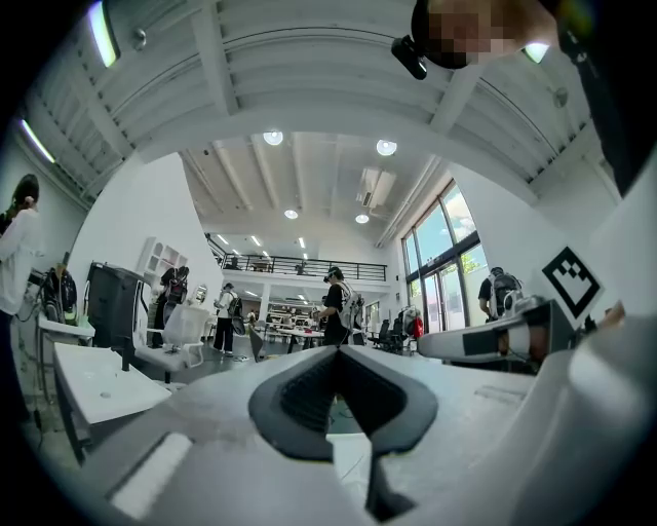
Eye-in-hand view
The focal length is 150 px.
### How far does the camera sit from the spot at pixel <296, 222> in feet?
roughly 22.0 feet

### how far the spot at pixel <455, 272> from the spot at pixel <217, 275>
Give it in feet.
roughly 21.6 feet

### Which of the two, the spot at pixel <351, 221> or the spot at pixel <455, 272>, is further from the camera?
the spot at pixel <351, 221>

### Let me know the depth of the spot at pixel <349, 262>. Give it in feet.
roughly 20.7 feet

